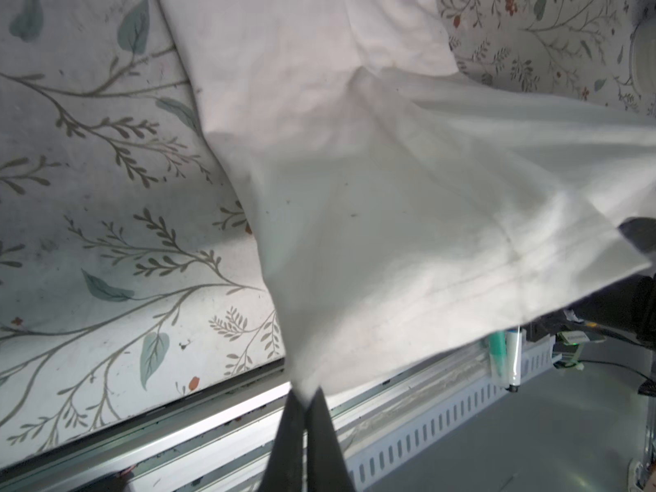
<question>Measure the straight-line distance from the spot at (190, 224) to the spot at (196, 69).
A: 18 cm
B: 8 cm</question>
<answer>B</answer>
<question>Can you see whether the spot at (128, 222) or the spot at (542, 71) is farther from the camera?
A: the spot at (128, 222)
B: the spot at (542, 71)</question>
<answer>B</answer>
<question>7.6 cm: is the spot at (41, 18) farther than that from the camera?
A: No
B: Yes</question>
<answer>B</answer>
<question>What's the z-distance of the spot at (458, 23) from the camera?
A: 43 cm
B: 73 cm
C: 123 cm
D: 26 cm</question>
<answer>D</answer>
<question>What is the distance between the spot at (128, 222) and the spot at (542, 71), measured point to point?
A: 23 cm
B: 42 cm
C: 13 cm</question>
<answer>B</answer>
